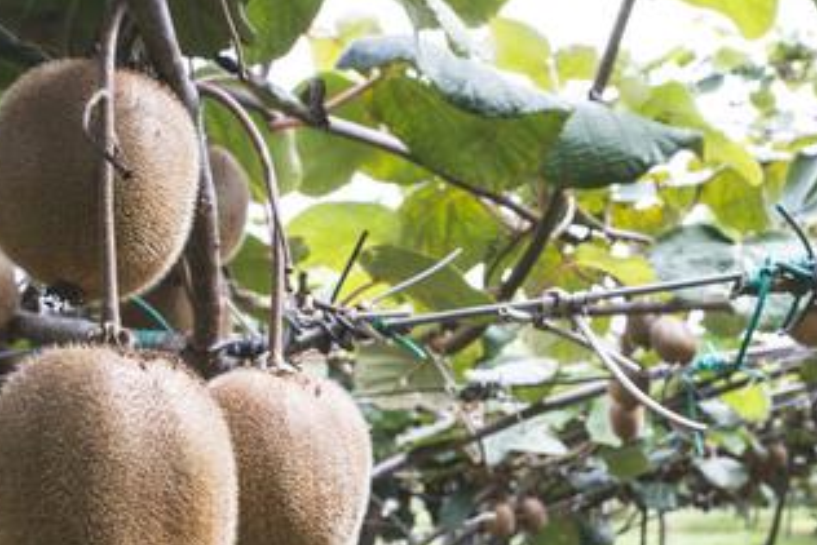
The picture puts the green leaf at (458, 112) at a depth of 423 millimeters.
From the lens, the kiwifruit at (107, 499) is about 246 millimeters away.
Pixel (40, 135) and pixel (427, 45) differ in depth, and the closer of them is pixel (40, 135).
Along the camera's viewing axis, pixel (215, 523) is 257 millimeters out.
